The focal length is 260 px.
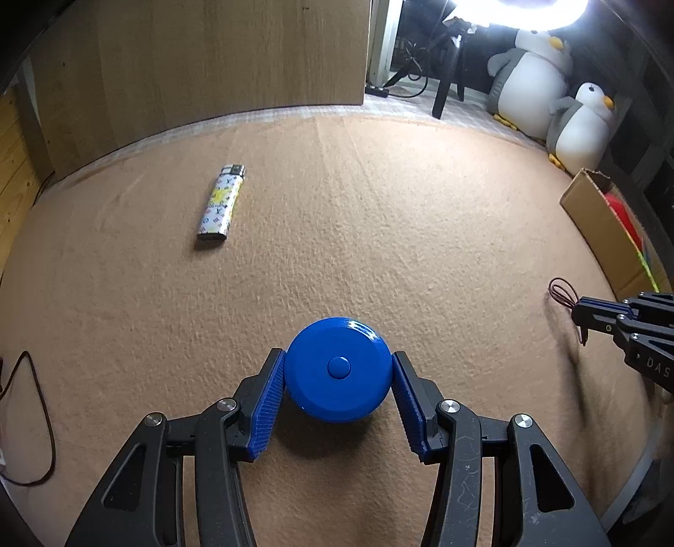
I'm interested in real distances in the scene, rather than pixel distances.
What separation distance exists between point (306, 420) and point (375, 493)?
0.06m

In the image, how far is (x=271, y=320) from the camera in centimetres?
14.5

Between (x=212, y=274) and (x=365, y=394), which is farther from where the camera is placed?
(x=212, y=274)

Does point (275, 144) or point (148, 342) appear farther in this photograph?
point (275, 144)

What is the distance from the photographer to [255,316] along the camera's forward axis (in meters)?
0.14

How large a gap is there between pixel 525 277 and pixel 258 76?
376 millimetres

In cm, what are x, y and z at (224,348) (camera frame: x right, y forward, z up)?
(-6.5, 13.5, -3.5)

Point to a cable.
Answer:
[49, 421]

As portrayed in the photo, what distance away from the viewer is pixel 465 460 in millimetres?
51

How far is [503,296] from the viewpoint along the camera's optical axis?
0.17 metres

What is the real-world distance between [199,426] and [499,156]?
1.317ft

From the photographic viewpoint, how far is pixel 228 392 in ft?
0.40

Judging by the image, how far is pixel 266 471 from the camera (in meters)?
0.10

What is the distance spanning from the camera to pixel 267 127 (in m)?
0.25

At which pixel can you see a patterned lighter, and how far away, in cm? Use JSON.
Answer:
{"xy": [221, 206], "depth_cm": 17.2}

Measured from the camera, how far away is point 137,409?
109mm

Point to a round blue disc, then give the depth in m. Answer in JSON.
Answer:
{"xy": [337, 370], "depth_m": 0.107}

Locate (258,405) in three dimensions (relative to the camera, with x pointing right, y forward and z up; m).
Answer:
(-0.026, 0.076, -0.039)

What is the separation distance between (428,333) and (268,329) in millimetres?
94

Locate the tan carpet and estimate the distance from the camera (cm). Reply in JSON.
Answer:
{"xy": [379, 236], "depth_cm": 18.1}

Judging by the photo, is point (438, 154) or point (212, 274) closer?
point (212, 274)
